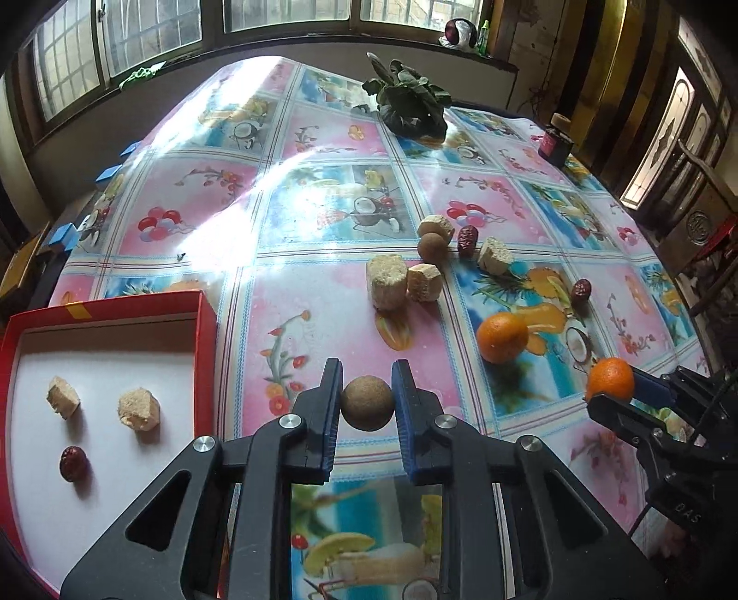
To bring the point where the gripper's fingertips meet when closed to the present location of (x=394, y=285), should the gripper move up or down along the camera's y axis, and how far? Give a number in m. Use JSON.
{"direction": "up", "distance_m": 0.044}

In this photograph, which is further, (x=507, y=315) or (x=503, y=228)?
(x=503, y=228)

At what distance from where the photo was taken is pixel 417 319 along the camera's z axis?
18.7 cm

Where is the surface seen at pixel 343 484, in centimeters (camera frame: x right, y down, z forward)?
(-1.1, 9.6, 12.6)

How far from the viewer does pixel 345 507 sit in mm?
119

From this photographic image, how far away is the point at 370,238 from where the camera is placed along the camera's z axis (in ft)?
0.738

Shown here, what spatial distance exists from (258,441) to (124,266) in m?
0.236

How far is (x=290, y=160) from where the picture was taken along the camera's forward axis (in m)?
0.292

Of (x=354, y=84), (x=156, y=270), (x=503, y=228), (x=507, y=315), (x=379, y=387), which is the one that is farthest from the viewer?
(x=354, y=84)

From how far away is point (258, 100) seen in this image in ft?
1.005

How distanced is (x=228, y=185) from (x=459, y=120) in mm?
427

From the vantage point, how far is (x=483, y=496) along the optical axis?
50mm

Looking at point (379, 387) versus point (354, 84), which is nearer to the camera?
point (379, 387)

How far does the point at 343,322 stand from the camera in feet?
0.595

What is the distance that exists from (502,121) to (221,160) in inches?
22.08

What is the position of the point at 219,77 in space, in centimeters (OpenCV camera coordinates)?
(-24.3, -37.2, 31.5)

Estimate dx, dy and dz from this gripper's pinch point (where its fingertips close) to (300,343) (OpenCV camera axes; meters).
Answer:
(-0.040, -0.009, 0.041)

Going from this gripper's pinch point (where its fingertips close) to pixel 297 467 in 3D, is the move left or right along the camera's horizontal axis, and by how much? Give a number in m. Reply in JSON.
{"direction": "left", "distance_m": 0.018}

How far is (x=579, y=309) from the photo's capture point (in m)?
0.203

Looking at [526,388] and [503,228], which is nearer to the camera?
[526,388]

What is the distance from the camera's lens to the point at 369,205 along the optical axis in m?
0.249

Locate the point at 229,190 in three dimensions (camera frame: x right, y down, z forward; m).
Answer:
(-0.140, -0.113, 0.251)

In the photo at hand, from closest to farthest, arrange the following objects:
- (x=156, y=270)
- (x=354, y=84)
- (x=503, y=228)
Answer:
(x=156, y=270), (x=503, y=228), (x=354, y=84)

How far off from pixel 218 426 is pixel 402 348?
12.2 cm

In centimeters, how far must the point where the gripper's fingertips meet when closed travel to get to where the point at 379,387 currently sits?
2.7

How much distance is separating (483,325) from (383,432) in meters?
0.086

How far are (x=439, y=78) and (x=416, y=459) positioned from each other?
140.4cm
